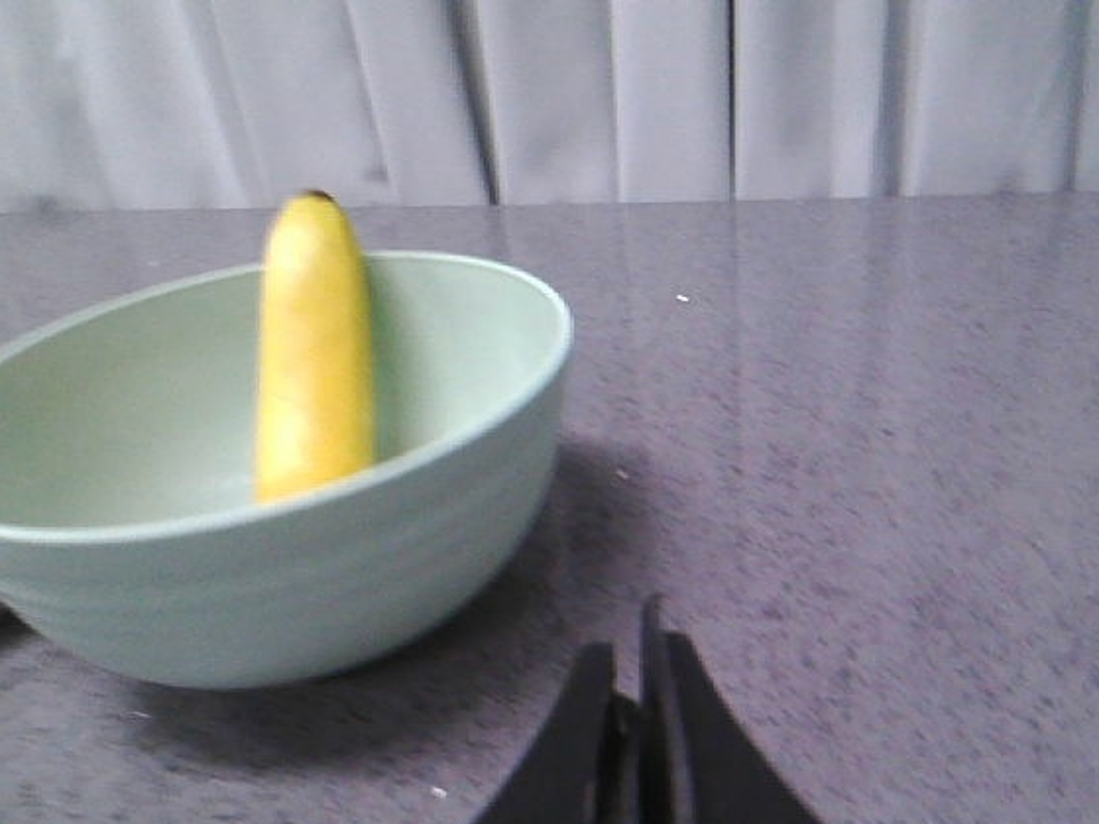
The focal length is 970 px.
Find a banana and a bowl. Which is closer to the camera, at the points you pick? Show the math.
Banana: pixel (315, 362), depth ≈ 34.5 cm
Bowl: pixel (140, 555), depth ≈ 22.7 cm
Depths: 22.7 < 34.5
Closer: bowl
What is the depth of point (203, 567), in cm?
23.3
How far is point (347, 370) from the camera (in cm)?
34.8
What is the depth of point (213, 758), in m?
0.288
